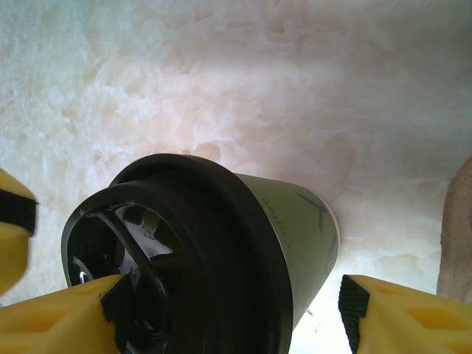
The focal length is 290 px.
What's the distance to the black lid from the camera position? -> Roughly 7.3 cm.
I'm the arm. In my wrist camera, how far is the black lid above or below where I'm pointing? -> Up 2.3 cm.
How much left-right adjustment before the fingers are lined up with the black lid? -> Left 0.9 cm.
